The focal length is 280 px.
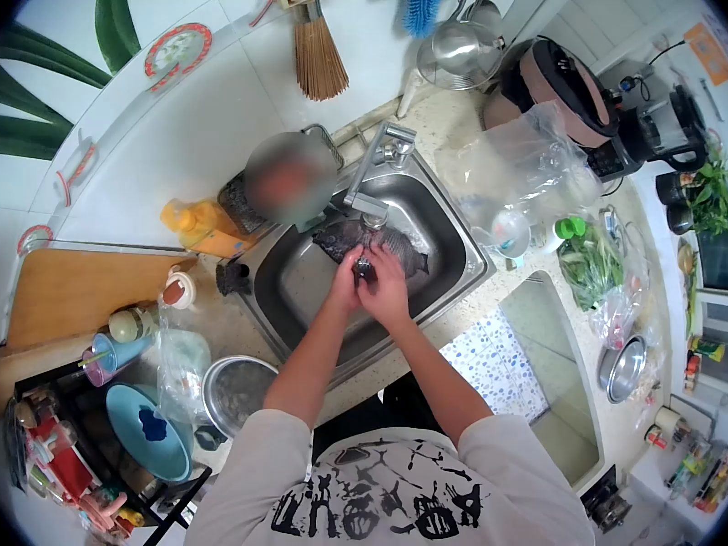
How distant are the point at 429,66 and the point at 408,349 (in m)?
0.526

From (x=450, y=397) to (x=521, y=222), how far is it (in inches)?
16.89

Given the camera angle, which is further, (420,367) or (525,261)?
(525,261)

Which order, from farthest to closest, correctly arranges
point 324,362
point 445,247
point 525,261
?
point 445,247
point 525,261
point 324,362

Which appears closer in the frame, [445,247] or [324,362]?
[324,362]

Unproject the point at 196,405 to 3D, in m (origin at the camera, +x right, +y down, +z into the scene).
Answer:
(-0.441, 0.352, 0.583)

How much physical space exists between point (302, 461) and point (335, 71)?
48.6cm

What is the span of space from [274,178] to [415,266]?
0.358 meters

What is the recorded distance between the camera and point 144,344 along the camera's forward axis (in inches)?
23.14

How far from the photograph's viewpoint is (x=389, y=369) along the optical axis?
25.22 inches

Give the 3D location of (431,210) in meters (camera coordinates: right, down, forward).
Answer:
(0.200, -0.183, 0.801)

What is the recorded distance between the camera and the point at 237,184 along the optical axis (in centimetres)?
46.7

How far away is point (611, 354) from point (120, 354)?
4.691 ft

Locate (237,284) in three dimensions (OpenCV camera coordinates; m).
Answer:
(-0.285, 0.026, 0.593)

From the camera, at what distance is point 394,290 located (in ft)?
1.638

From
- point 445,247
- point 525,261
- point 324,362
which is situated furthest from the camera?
point 445,247

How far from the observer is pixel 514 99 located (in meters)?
0.433

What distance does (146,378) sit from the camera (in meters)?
0.621

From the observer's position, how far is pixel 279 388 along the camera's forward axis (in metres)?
0.400

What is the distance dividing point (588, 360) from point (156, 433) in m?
1.385

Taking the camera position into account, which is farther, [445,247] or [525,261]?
[445,247]

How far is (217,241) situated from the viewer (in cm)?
48.1

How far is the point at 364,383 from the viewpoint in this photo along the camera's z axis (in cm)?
63.6
